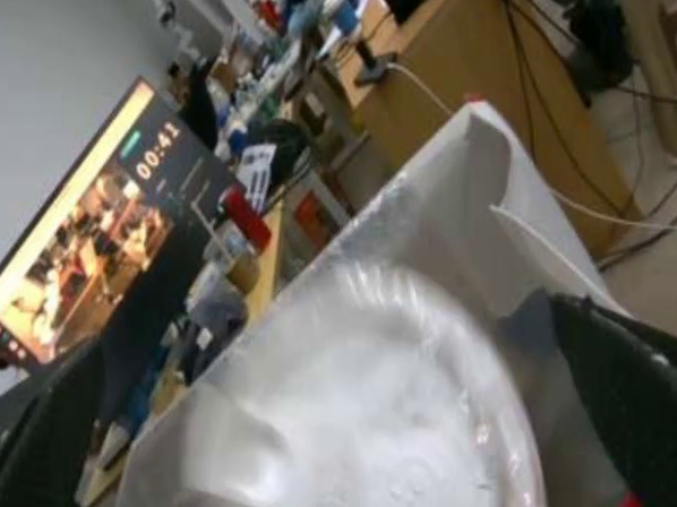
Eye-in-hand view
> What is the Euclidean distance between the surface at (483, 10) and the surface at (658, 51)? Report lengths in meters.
0.50 meters
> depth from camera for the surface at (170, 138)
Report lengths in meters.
1.44 meters
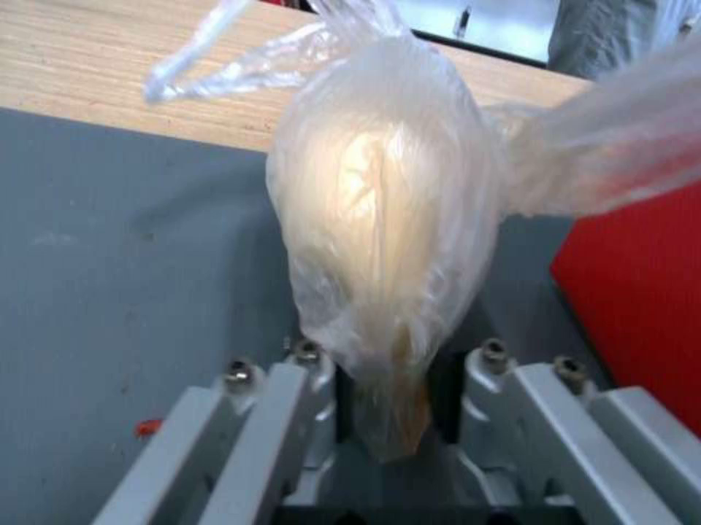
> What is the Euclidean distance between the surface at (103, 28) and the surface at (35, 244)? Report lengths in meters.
0.16 meters
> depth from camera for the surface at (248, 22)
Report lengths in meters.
0.28 meters
